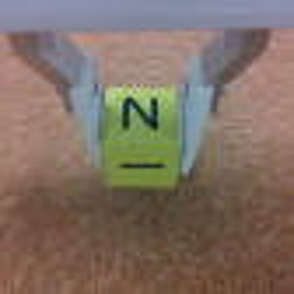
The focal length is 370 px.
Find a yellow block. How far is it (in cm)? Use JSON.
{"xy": [141, 145], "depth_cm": 16.7}
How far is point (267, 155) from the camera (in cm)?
21.7
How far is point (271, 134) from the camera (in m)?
0.226
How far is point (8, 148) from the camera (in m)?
0.218
